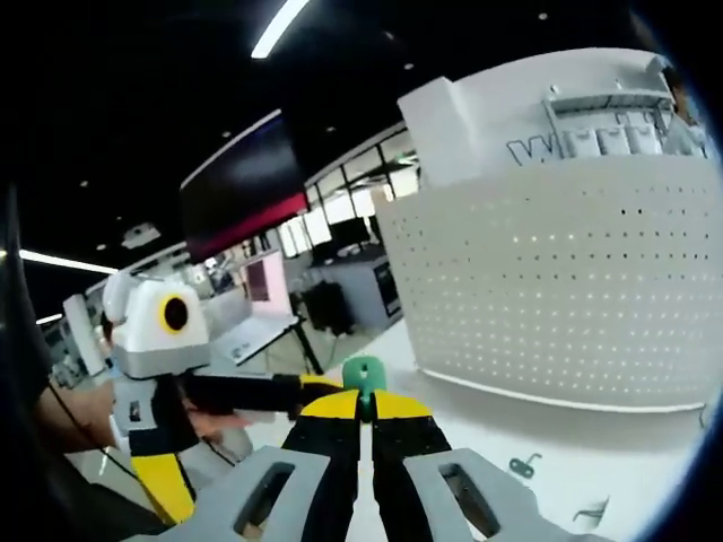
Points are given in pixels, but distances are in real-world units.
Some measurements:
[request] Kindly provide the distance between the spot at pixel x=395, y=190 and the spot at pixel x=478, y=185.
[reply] 388 centimeters
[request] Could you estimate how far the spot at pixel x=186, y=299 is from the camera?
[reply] 13 centimeters
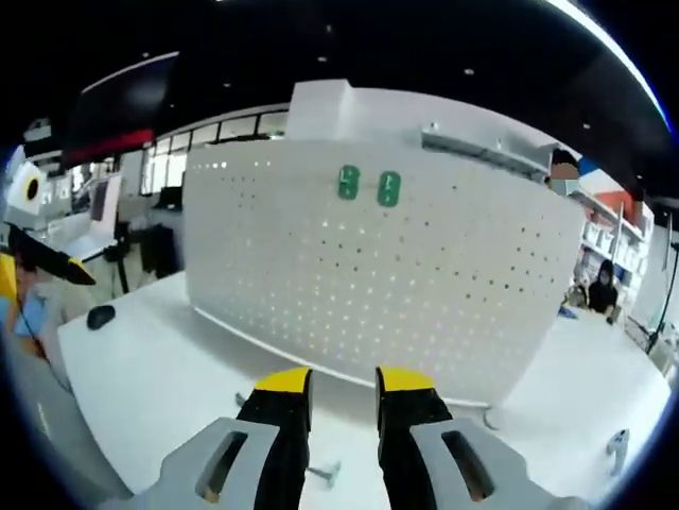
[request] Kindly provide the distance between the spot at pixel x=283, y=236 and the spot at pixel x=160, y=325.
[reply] 37 centimeters
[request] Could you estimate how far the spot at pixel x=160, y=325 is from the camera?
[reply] 37 centimeters
